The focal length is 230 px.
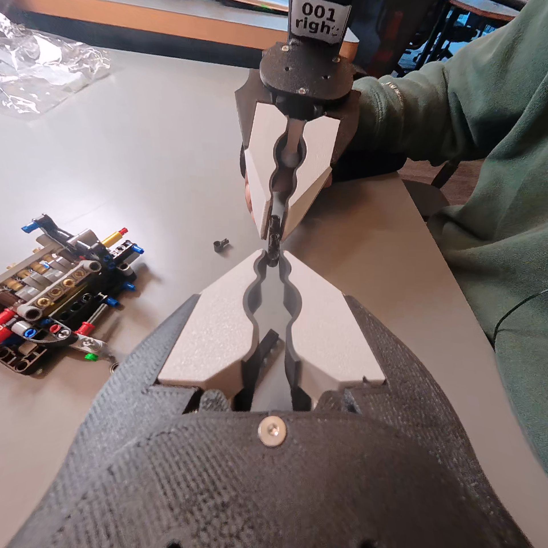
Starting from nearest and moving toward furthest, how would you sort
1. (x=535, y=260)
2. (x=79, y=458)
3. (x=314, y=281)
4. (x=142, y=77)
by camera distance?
(x=79, y=458) < (x=314, y=281) < (x=535, y=260) < (x=142, y=77)

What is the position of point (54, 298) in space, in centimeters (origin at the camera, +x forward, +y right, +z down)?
(14.4, -13.8, 1.5)

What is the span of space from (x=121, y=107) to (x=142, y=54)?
0.796 ft

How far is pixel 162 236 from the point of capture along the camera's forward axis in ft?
0.720

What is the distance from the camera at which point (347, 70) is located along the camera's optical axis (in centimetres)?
17.9

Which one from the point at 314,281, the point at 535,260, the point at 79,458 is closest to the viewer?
the point at 79,458

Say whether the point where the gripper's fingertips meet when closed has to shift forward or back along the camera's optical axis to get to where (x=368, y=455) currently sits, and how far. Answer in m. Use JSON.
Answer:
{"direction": "back", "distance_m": 0.106}

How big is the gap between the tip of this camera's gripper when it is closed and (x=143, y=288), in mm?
115

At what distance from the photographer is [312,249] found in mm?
233

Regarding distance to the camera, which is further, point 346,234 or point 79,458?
point 346,234

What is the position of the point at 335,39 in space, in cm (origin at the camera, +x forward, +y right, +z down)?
(17.5, 4.7, -17.9)

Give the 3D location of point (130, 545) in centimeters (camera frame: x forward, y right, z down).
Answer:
(3.6, -2.3, 4.3)

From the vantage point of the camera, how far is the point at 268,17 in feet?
1.677

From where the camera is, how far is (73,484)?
0.045 m

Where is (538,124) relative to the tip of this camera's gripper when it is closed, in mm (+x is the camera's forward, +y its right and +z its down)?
(53, 236, -119)

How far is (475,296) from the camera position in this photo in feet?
0.707

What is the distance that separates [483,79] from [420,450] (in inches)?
14.92

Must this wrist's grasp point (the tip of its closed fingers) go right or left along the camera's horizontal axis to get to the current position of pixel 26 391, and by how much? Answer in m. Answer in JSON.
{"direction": "left", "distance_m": 0.151}

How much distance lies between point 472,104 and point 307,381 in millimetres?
377

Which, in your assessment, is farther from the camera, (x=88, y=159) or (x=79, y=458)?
(x=88, y=159)

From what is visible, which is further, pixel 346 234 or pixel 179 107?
pixel 179 107

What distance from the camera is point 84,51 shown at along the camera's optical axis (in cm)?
38.6

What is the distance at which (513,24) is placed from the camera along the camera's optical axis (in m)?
0.224

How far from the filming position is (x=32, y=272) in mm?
154

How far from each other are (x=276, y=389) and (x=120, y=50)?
691 millimetres

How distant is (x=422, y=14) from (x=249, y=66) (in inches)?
23.78

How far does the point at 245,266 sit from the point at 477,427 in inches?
7.68
